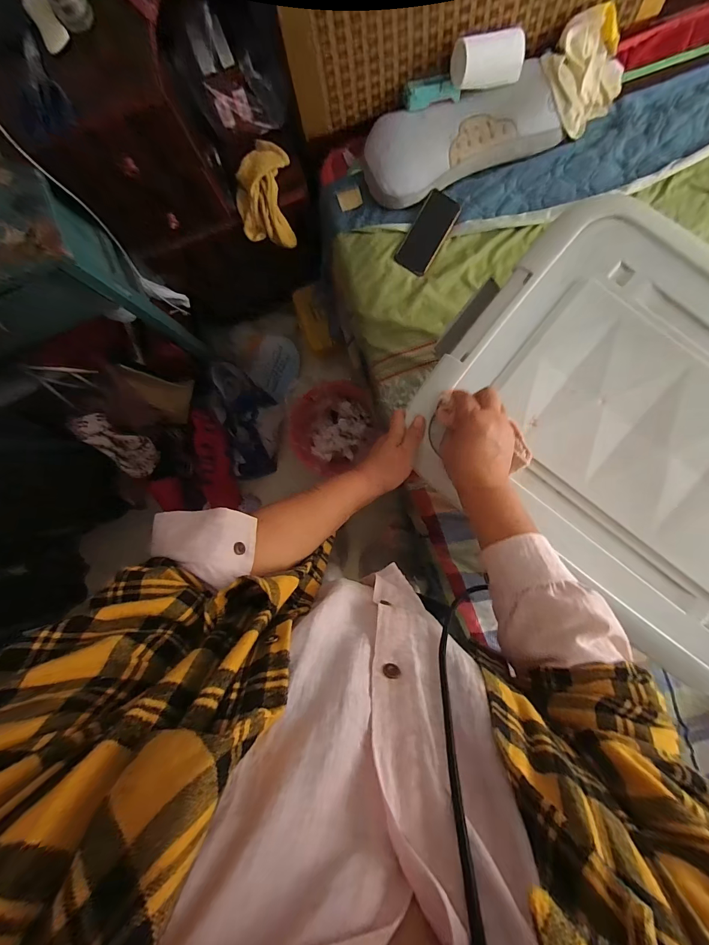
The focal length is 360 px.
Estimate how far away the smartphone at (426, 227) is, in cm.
80.2
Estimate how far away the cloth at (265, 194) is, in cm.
82.3
